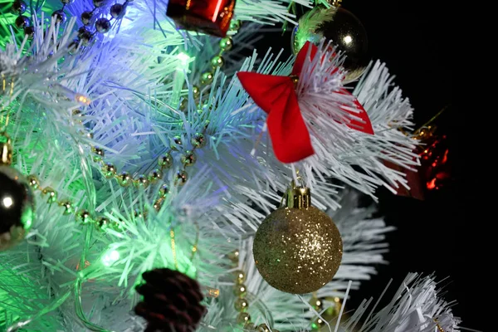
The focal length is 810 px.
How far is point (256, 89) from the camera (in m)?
0.338
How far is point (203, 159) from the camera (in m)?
0.380
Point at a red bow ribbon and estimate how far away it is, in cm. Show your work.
Location: (290, 109)
Opposite edges: (241, 71), (373, 133)
Span in pixels = sqrt((373 - 241)**2 + (133 - 71)**2) = 146 px
True span ~ 5.9 cm
Distance = focal length * true span / span in pixels = 810 * 5.9 / 146 = 32.7 cm
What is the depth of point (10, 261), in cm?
36.8
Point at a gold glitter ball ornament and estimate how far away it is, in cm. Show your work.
Location: (297, 246)
Opposite edges: (296, 293), (299, 187)
Span in pixels = sqrt((299 - 296)**2 + (293 - 187)**2) = 106 px
True span ~ 4.7 cm
Distance = focal length * true span / span in pixels = 810 * 4.7 / 106 = 35.9 cm
